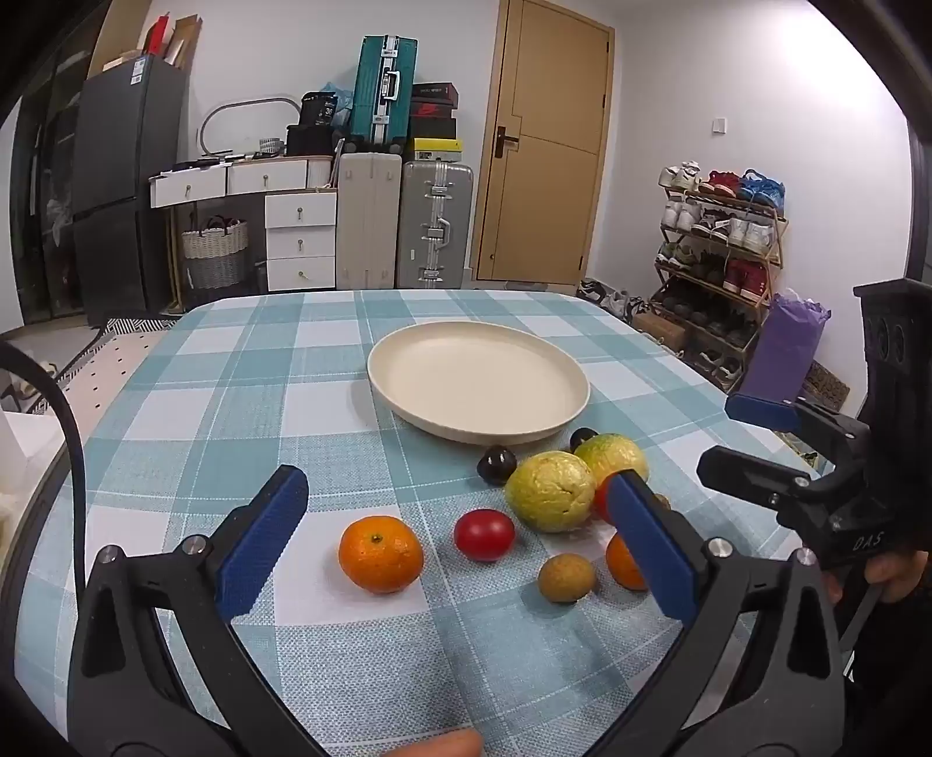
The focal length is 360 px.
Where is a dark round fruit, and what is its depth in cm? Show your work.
Location: (496, 466)
Edge pixels: (485, 482), (507, 449)
Apparent size = √((507 − 485)² + (482 − 449)²) = 40 px
Real size ≈ 2.6 cm
Depth = focal length × real size / apparent size = 360 × 2.6 / 40 = 23.4 cm
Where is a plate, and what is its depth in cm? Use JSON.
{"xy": [470, 382], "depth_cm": 33.2}
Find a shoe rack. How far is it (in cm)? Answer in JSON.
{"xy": [726, 206], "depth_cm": 129.2}
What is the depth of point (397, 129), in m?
1.458
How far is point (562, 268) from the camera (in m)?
2.722
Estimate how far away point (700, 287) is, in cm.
163.8
